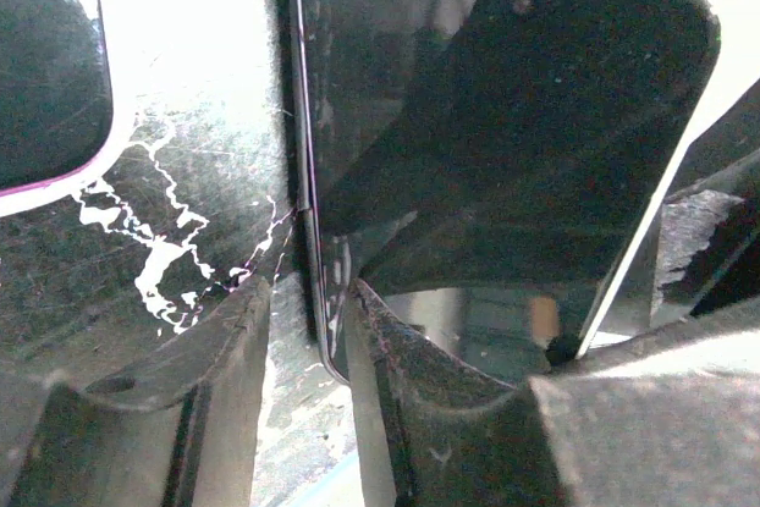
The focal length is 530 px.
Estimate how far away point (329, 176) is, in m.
0.135
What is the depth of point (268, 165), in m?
0.130
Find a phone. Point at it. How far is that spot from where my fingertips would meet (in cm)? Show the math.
Where the fingertips would meet: pixel (303, 288), depth ≈ 14.9 cm
Phone: pixel (506, 51), depth ≈ 9.9 cm
Forward = object depth - fingertip depth = 9.9 - 14.9 = -5.0 cm
Right of the fingertips ≈ 3.9 cm
Down from the fingertips ≈ -5.0 cm
Straight-line distance = √(forward² + right² + down²) = √((-5.0)² + 3.9² + (-5.0)²) = 8.1 cm
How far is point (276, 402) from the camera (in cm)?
18.9
